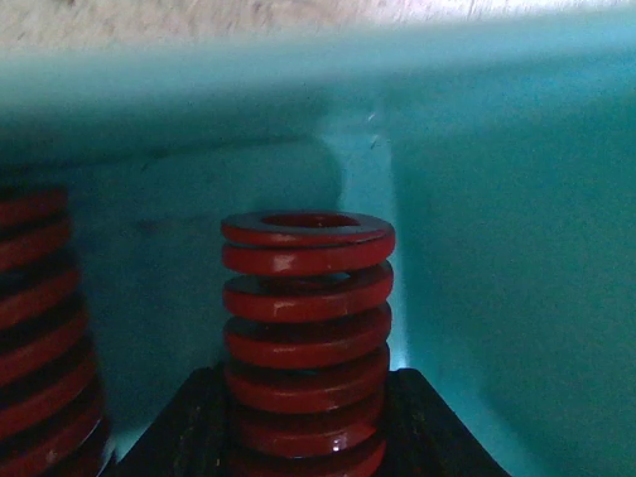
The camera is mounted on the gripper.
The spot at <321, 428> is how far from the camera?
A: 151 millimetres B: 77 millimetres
B
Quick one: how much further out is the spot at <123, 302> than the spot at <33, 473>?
23 millimetres
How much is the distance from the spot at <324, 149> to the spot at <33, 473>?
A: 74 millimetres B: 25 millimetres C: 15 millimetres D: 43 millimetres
A
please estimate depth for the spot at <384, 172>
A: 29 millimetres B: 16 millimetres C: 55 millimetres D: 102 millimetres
D
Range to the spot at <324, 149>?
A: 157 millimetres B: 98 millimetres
B
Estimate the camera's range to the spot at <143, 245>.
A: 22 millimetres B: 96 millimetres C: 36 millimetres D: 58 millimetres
B
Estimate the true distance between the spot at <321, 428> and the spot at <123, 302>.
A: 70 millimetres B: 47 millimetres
B
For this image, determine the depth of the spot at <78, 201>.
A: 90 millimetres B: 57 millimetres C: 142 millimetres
A
